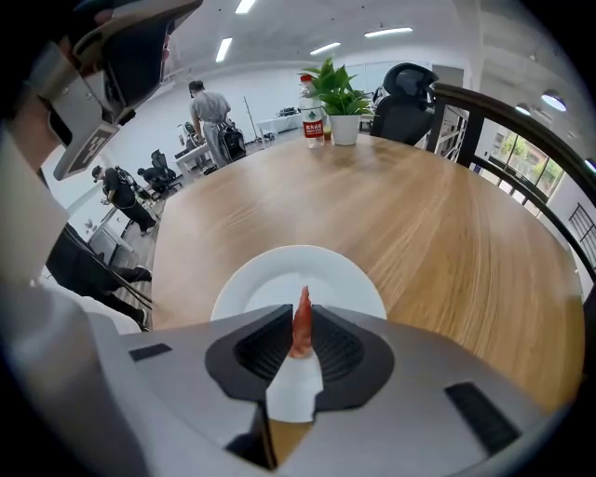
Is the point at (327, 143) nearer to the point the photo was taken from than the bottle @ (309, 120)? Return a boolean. false
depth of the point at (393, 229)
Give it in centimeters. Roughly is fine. 18
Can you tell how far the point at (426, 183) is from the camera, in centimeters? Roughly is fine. 24
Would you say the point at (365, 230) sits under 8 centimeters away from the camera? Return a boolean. false
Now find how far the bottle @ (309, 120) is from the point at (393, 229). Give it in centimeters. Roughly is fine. 42
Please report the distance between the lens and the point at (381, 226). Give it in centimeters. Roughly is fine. 19
